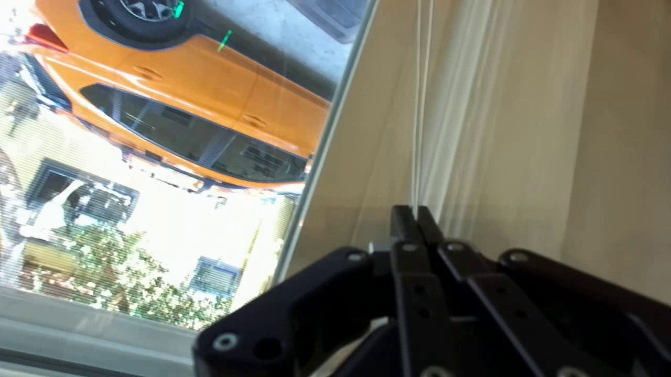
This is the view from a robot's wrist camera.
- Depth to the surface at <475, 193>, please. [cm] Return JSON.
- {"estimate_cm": 24.6}
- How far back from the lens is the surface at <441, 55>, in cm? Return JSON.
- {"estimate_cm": 29.8}
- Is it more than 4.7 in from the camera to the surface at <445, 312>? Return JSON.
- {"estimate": false}
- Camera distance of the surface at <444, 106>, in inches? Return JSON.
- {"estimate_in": 10.7}
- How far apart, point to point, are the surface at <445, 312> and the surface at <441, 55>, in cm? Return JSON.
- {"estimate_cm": 25.3}
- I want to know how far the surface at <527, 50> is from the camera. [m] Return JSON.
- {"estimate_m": 0.282}
